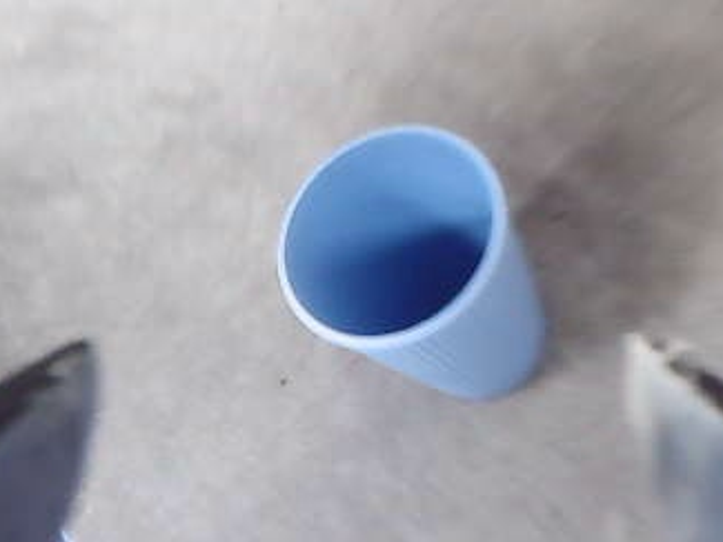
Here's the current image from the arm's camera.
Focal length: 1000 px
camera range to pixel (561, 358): 0.41 meters
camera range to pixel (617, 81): 0.44 meters
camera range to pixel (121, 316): 0.51 meters
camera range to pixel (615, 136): 0.43 meters
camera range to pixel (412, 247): 0.41 meters
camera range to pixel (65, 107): 0.58 meters
